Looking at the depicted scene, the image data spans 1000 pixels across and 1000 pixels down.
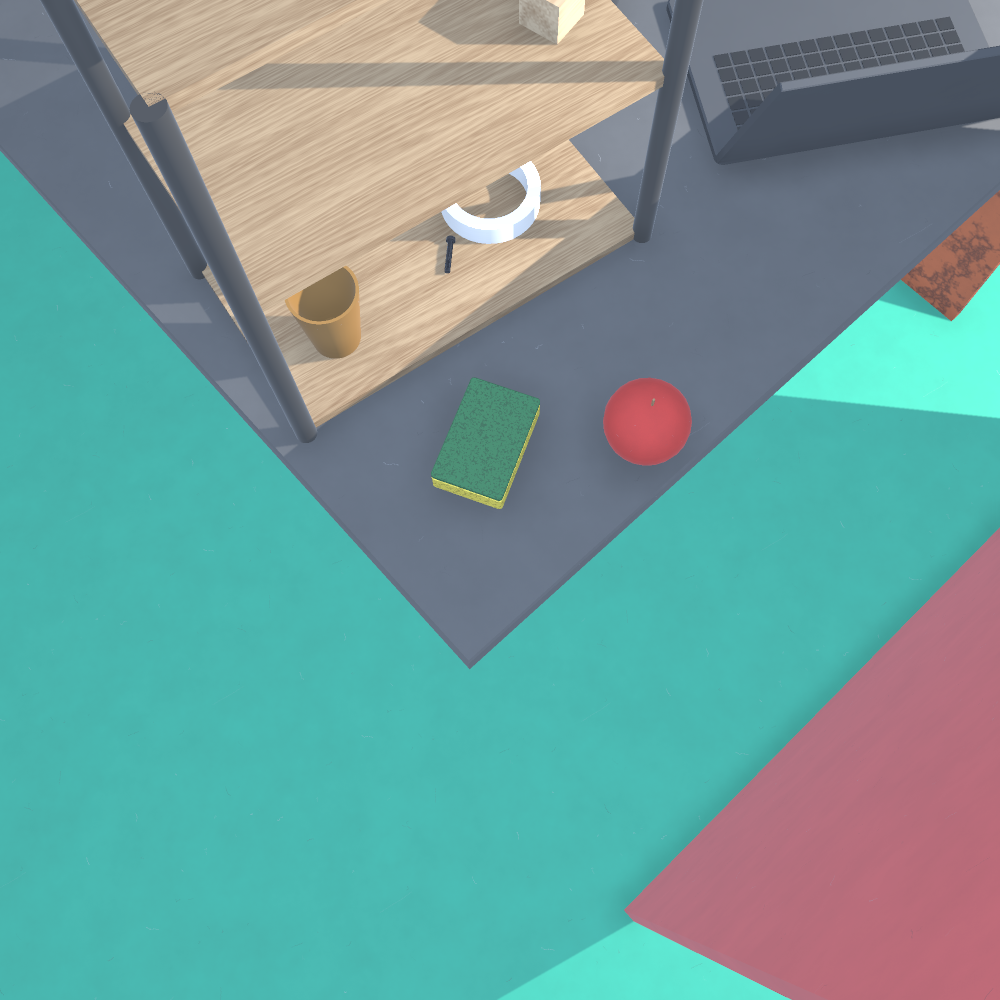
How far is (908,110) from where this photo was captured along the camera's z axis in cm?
98.1

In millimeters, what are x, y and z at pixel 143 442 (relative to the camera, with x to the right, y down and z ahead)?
(-587, -95, 1680)

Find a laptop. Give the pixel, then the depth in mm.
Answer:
(831, 43), 1092 mm

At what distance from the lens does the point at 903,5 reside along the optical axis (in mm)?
1109

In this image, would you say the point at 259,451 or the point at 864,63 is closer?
the point at 864,63

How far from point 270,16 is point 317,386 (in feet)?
1.423

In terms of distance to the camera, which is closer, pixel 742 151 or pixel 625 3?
pixel 742 151

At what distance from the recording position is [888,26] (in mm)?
1100

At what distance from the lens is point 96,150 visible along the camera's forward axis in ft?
3.523

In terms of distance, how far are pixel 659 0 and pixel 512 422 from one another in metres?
0.549

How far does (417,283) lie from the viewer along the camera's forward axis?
100.2 centimetres

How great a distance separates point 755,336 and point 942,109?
0.291 metres

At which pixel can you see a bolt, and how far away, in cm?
(449, 253), 100.5 cm

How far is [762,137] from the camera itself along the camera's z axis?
0.982 metres

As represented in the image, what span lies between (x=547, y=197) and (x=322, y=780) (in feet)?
2.978

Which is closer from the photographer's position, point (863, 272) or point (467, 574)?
point (467, 574)

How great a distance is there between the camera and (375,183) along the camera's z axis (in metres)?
0.785

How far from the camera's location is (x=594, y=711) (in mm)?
1524

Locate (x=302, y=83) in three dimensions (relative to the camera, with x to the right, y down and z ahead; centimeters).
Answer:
(-15.8, -33.4, 81.8)
